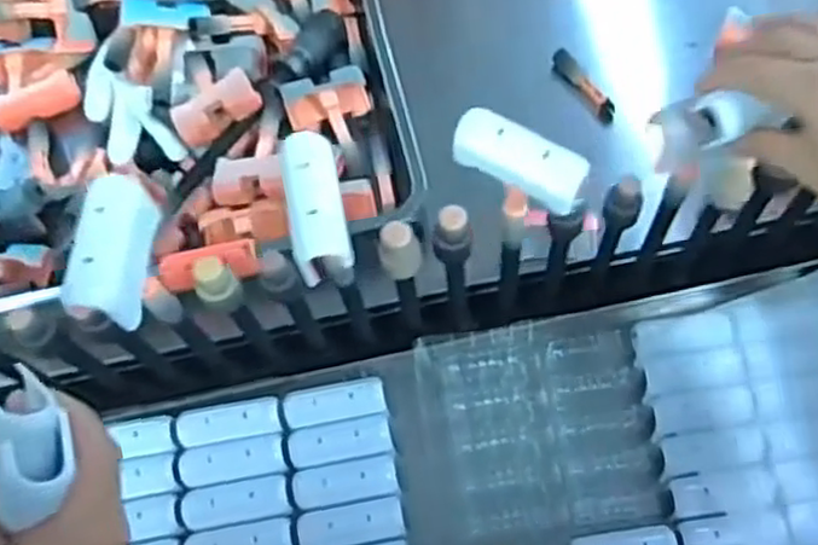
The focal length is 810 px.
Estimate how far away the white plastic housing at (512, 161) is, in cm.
44.9
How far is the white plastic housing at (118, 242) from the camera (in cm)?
43.4
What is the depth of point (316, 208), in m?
0.429
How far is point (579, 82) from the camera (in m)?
0.766
